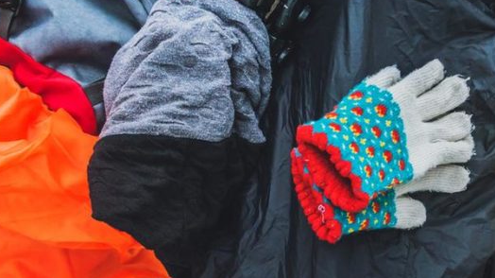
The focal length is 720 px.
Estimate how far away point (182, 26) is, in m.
0.722
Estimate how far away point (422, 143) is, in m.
0.752
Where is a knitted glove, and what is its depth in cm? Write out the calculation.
Location: (376, 209)
Opposite edges: (303, 209), (466, 187)
Apparent span = sqrt((466 - 303)^2 + (209 - 187)^2) = 164 px
True span ≈ 16.9 cm
Depth = focal length * true span / apparent span = 720 * 16.9 / 164 = 74.2 cm
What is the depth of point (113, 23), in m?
0.790
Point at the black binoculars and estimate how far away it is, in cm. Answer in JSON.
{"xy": [274, 0], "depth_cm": 82.4}
